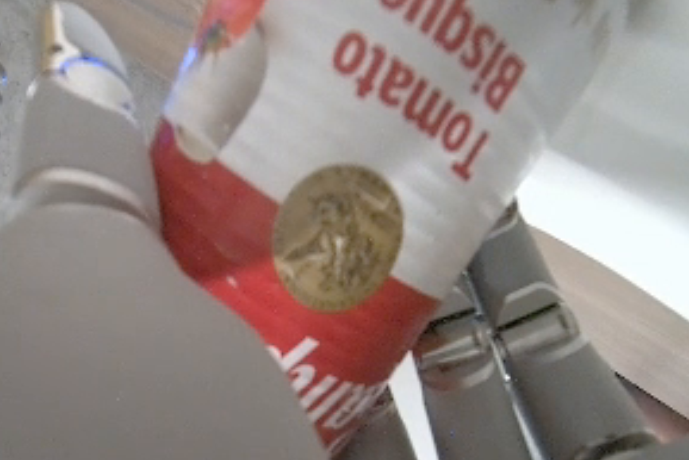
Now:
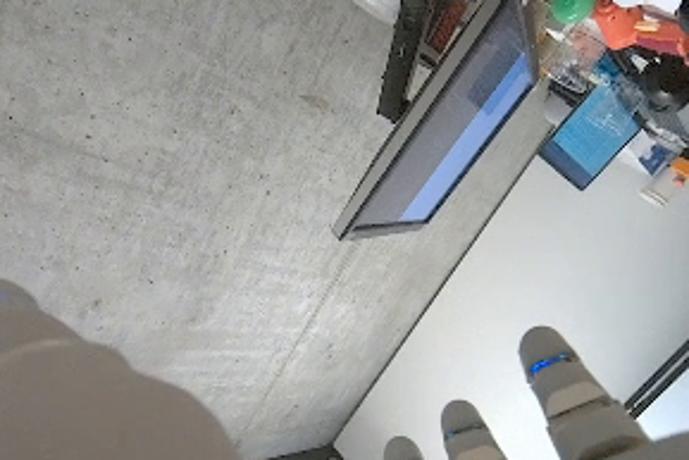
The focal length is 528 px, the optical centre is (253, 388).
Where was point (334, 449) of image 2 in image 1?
out of view
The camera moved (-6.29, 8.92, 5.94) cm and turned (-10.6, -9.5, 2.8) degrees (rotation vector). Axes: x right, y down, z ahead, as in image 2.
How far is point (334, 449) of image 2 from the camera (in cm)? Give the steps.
Match in image 1: out of view, so can't triangulate
Depth by eye: about 276.9 cm
